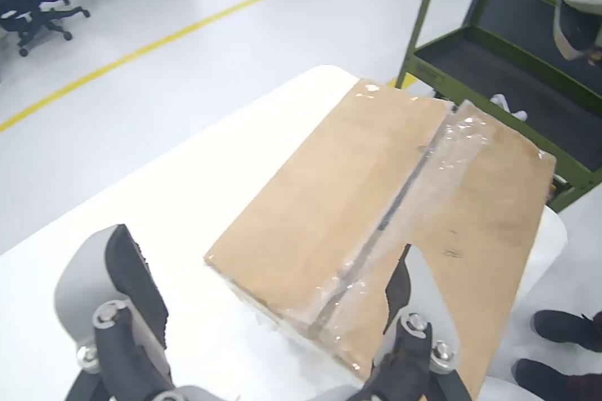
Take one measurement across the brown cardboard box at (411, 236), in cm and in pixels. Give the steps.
Physical size: about 24.2 cm
Edge pixels: (291, 155), (511, 304)
Size in the image = sqrt((511 - 291)^2 + (304 - 155)^2) = 266 px
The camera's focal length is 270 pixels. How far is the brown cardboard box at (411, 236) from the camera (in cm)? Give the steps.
Depth = focal length * physical size / size in the image = 270 * 24.2 / 266 = 24.6 cm
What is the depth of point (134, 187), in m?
0.505
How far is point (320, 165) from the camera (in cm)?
28.8
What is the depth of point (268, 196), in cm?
27.6
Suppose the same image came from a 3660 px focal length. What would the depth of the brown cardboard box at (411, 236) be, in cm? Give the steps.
Depth = focal length * physical size / size in the image = 3660 * 24.2 / 266 = 333.0 cm
